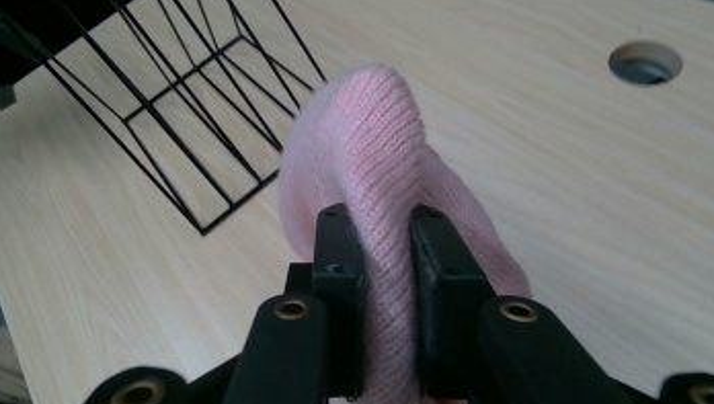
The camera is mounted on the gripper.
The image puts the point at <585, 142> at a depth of 33.6 centimeters.
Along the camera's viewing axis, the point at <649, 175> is 31.5 centimeters out.
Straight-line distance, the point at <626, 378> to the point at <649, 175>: 14.0 centimeters.
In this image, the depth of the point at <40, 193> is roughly 42.7 centimeters.
